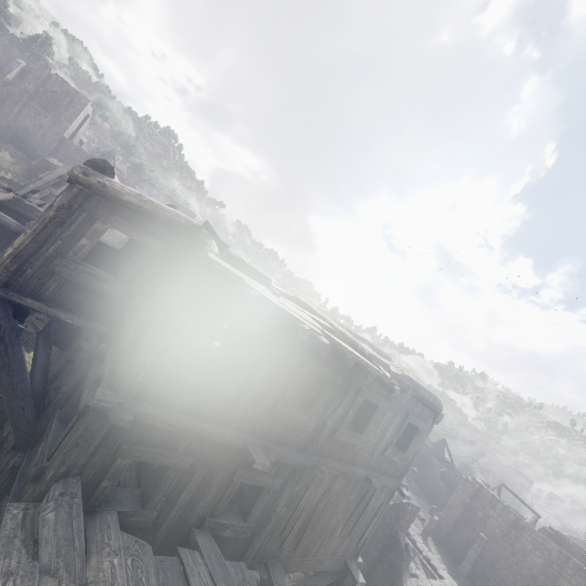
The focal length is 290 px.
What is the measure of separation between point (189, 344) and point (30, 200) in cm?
1880

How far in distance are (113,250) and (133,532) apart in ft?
26.1

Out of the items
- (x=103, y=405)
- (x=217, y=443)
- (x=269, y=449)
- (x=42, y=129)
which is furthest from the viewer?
(x=42, y=129)

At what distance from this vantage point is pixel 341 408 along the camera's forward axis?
7.32 m

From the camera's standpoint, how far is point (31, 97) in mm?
37406

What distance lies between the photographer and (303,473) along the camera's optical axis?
23.4 ft

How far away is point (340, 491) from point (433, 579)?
22980 mm

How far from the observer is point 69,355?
26.2ft

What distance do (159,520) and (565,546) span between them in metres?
42.2

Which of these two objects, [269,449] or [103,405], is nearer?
[103,405]

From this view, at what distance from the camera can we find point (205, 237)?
610 centimetres

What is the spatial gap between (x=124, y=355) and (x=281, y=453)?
3901mm

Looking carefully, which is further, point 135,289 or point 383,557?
point 383,557

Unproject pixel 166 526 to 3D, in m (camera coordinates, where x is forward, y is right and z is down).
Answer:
(5.61, -2.43, 4.48)

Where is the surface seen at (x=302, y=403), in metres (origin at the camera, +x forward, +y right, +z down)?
(7.05, 0.23, 2.66)

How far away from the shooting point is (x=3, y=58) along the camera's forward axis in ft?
172

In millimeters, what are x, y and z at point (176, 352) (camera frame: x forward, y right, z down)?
(4930, -1964, 1009)

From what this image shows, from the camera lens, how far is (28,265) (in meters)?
5.46

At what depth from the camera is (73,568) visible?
3.67m

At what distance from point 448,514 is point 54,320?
35767 millimetres

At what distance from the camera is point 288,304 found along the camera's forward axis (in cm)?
523

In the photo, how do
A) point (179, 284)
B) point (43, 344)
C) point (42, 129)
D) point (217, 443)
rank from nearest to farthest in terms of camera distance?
point (179, 284), point (217, 443), point (43, 344), point (42, 129)

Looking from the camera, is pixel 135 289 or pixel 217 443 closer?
pixel 217 443
